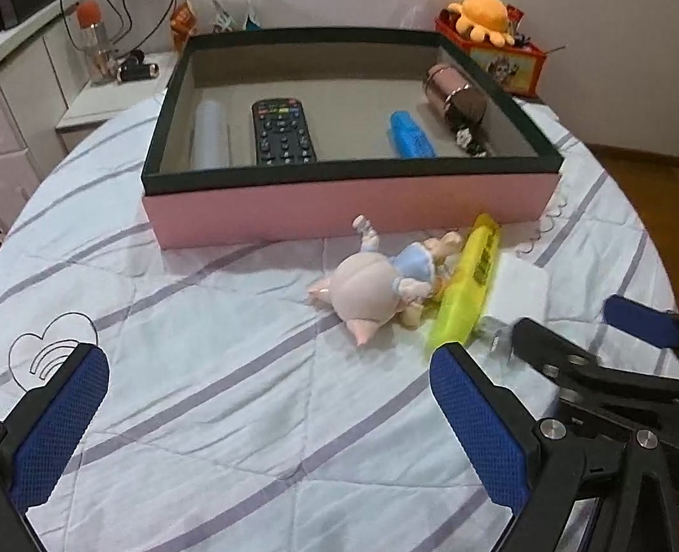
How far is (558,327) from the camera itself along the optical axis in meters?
0.222

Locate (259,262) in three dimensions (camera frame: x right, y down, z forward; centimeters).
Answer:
(-4.8, -0.8, 23.3)

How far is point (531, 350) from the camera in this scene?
16.1 cm

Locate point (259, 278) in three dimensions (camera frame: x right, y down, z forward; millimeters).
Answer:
(-47, 1, 226)

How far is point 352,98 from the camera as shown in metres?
0.353

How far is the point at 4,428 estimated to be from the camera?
5.6cm

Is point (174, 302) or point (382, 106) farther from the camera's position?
point (382, 106)

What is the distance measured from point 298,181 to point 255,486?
16.0 centimetres

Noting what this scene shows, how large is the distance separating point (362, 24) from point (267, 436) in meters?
1.208

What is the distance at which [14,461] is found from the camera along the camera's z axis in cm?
5.1

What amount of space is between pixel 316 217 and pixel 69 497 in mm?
211

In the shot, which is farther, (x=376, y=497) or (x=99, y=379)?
(x=376, y=497)

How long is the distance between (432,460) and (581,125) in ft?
6.008

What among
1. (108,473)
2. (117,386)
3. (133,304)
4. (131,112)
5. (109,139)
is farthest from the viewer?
(131,112)

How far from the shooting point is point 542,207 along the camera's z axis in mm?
270

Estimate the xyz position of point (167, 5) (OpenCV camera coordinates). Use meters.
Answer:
(-0.476, -0.796, 0.864)

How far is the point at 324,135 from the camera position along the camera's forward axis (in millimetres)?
310

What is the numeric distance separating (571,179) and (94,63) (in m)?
1.164

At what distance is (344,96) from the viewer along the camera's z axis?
1.160ft

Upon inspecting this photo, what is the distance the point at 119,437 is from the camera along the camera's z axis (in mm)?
159

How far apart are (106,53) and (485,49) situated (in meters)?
1.095

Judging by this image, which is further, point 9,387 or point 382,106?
point 382,106

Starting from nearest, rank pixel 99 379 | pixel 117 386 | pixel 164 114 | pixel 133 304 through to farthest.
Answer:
pixel 99 379 → pixel 117 386 → pixel 133 304 → pixel 164 114
